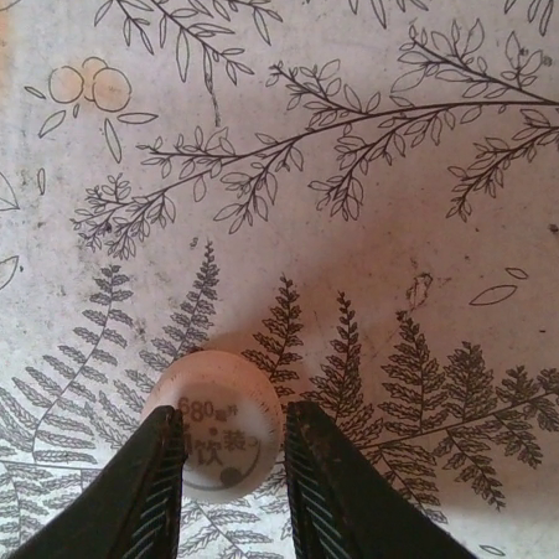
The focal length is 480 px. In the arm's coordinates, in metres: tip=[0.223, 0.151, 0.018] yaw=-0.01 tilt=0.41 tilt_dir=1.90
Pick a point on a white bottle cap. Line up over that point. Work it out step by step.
White bottle cap: at (227, 400)
Where the gripper would land: (235, 426)
Error right in the image ≈ -0.001 m
Error up in the image ≈ 0.005 m
Image right, in the arm's axes = (cos(yaw), sin(yaw)) = (cos(-0.01), sin(-0.01)) = (1.000, -0.010)
Image up, in the arm's axes = (-sin(yaw), cos(yaw)) = (0.010, 1.000)
Move = error right × image right + error up × image up = -0.001 × (1.000, -0.010) + 0.005 × (0.010, 1.000) = (-0.001, 0.005) m
Goal = tip + move = (0.223, 0.151) + (-0.001, 0.005) = (0.222, 0.156) m
Distance to move = √((-0.001)² + 0.005²) = 0.005 m
Already lined up (within 0.02 m)? 0.005 < 0.02, so yes
